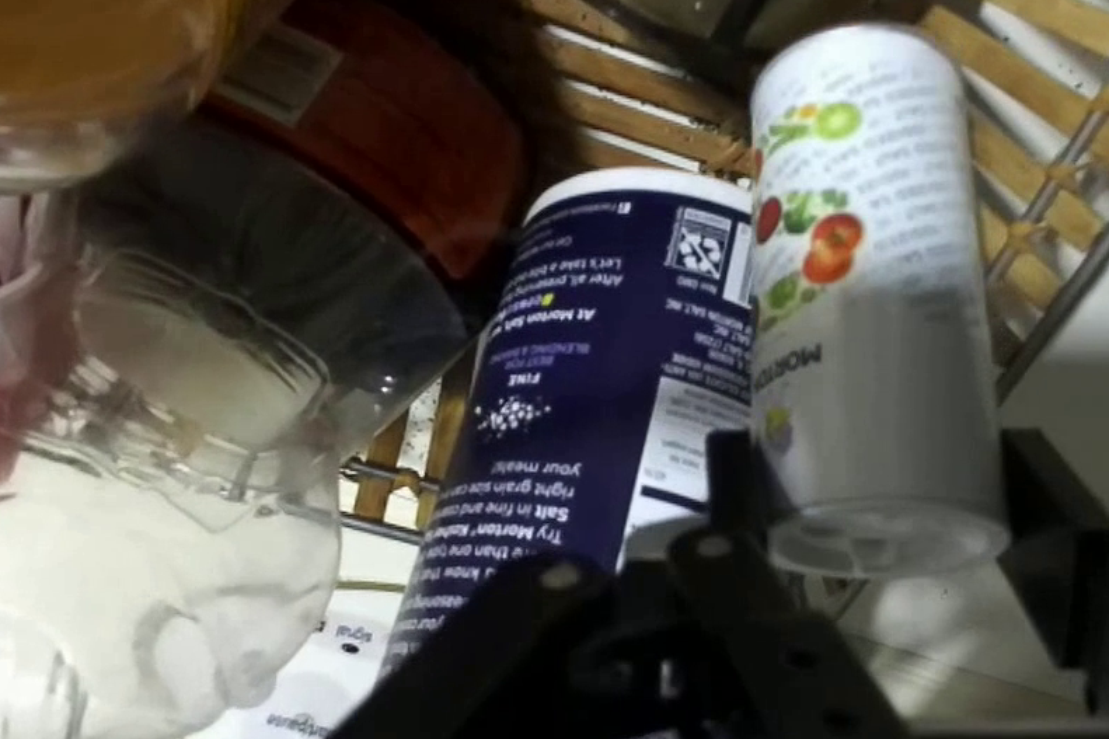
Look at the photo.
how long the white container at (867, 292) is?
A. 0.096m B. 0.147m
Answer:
A
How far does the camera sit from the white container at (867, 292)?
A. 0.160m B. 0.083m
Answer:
A
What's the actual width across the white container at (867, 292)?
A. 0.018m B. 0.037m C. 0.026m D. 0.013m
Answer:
B
